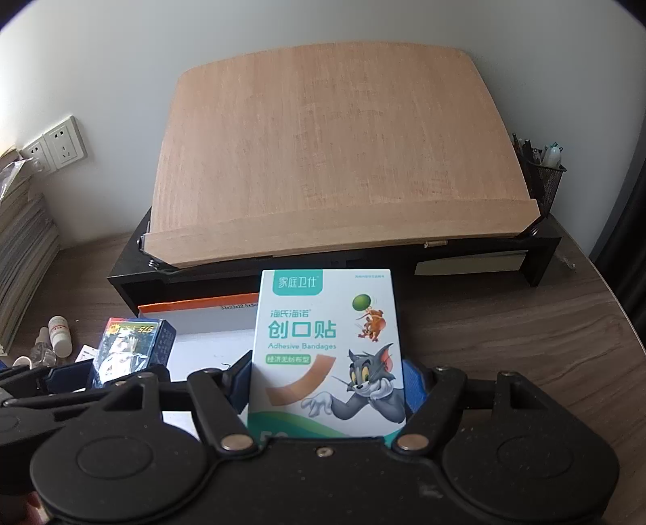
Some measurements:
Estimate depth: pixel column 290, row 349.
The depth is 4.5 in.

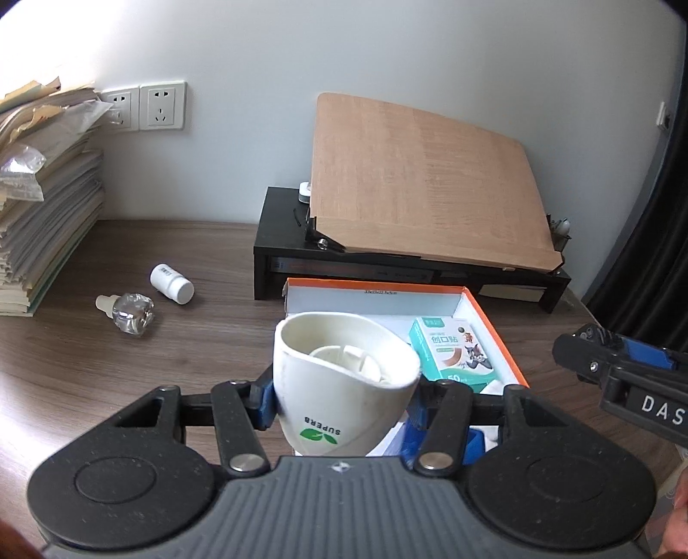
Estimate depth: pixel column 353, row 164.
The depth is 15.0 in.

